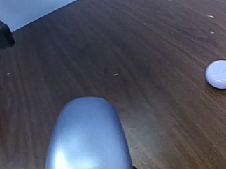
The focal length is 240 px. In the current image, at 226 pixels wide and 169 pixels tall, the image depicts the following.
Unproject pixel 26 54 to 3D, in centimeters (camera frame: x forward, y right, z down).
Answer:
(52.6, -20.3, -6.9)

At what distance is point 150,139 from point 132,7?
14.15 inches

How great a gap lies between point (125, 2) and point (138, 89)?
11.99 inches

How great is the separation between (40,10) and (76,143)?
2.257 feet

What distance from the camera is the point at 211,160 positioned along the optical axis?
10.26 inches

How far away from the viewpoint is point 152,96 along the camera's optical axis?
0.35 meters

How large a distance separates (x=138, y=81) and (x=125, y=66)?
46 mm

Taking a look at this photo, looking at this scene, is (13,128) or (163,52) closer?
(13,128)

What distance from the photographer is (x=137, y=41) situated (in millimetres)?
453

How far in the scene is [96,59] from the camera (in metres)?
0.45

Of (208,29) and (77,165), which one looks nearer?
(77,165)

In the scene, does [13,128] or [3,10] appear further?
[3,10]

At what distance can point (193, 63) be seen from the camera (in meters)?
0.38

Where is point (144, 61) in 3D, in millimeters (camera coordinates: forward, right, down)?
(410, 55, -39)

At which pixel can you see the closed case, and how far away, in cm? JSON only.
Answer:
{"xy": [87, 158], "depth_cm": 7.7}

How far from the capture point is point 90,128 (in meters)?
0.09

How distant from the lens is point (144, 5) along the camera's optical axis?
0.54 metres

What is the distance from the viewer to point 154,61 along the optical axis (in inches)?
15.89
